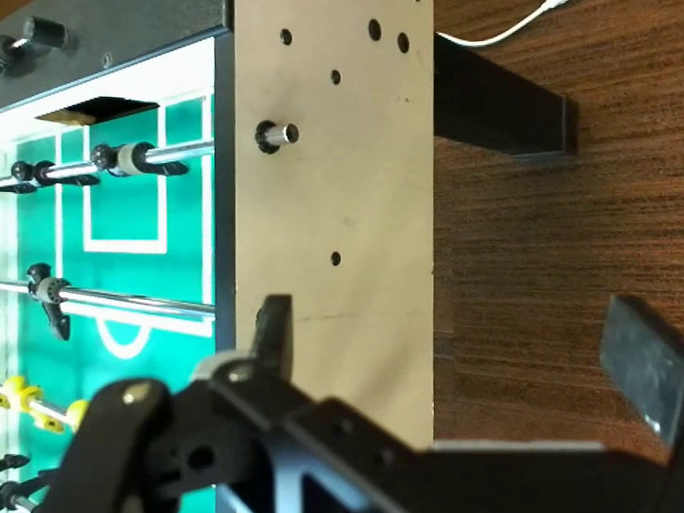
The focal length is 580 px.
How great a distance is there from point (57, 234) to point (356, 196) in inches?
17.90

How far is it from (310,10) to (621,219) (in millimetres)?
743

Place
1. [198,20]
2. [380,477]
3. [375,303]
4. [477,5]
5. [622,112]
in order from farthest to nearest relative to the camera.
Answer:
[477,5] > [622,112] > [375,303] > [198,20] > [380,477]

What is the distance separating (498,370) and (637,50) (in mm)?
643

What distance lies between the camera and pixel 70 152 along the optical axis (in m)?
0.73

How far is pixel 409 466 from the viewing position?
3.30 inches

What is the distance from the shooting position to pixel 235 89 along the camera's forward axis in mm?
441

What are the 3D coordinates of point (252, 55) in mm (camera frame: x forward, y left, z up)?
(457, 71, 159)

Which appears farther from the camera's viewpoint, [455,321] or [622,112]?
[455,321]

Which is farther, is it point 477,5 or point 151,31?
point 477,5

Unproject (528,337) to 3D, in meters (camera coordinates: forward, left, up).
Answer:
(1.131, -0.362, -0.157)

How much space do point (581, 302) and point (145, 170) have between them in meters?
0.82

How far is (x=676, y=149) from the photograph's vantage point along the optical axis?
96.4cm

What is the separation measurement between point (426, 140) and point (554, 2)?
0.64 meters

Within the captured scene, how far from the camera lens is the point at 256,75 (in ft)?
1.50

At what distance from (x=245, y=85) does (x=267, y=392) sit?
0.38 metres

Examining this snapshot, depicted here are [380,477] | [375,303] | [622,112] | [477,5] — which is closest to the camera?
[380,477]

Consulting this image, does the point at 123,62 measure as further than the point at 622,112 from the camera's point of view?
No

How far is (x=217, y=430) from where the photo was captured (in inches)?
4.45

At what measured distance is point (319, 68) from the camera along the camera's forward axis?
0.52 m

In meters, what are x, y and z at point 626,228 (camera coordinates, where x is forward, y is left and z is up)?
(1.012, -0.495, 0.049)

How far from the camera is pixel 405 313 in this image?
2.063 ft

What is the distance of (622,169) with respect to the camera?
1.02 meters
